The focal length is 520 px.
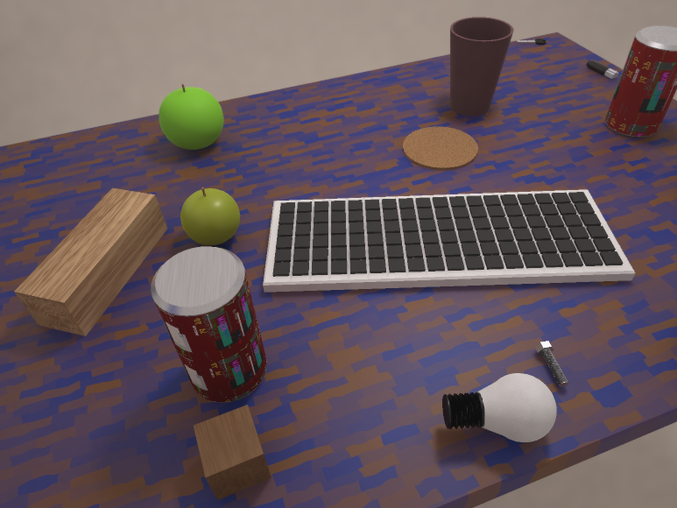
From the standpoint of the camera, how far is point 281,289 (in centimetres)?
50.6

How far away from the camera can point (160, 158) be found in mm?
687

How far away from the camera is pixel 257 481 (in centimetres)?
37.6

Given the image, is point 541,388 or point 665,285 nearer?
point 541,388

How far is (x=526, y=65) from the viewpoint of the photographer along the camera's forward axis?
83.7 cm

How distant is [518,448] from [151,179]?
51.9 cm

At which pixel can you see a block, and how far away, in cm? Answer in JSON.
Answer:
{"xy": [93, 262], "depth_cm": 48.1}

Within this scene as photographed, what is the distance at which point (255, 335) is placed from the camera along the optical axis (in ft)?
1.316

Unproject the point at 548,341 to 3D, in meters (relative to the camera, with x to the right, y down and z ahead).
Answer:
(0.186, 0.077, 0.457)

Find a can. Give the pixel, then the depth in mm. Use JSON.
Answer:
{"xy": [211, 321], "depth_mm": 351}

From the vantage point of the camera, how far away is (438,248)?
521 mm

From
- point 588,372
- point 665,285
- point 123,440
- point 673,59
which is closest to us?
point 123,440

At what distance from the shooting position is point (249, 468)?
14.10 inches

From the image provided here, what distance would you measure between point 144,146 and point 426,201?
39.9 centimetres

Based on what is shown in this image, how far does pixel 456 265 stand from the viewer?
0.503 m

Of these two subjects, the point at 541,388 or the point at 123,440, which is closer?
the point at 541,388

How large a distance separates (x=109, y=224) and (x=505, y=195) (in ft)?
1.389

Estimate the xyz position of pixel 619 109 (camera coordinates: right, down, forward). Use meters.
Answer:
(0.363, -0.186, 0.666)

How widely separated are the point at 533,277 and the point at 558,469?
0.574ft
